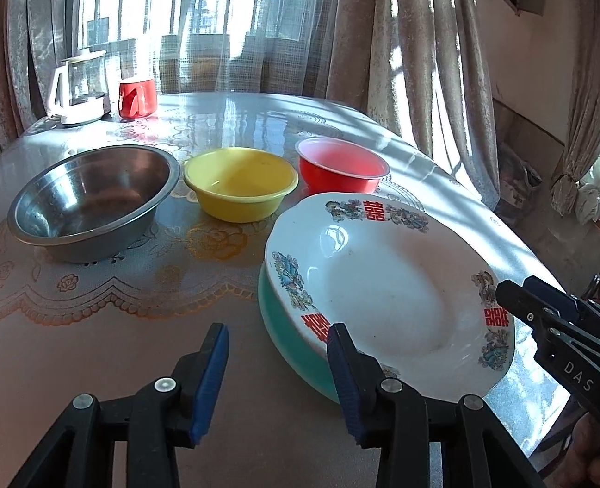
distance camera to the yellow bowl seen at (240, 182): 0.32 metres
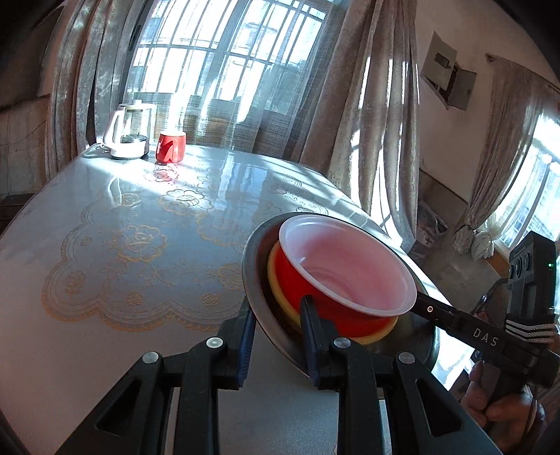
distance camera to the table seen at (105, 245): 0.24 metres
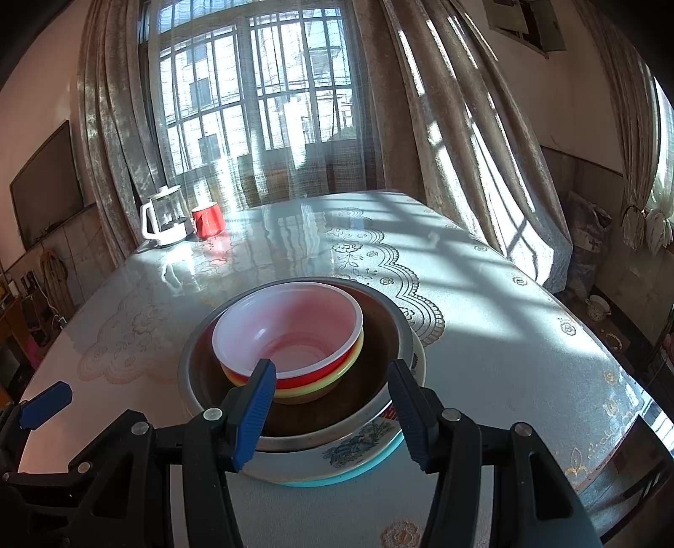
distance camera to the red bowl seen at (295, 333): 0.24 metres
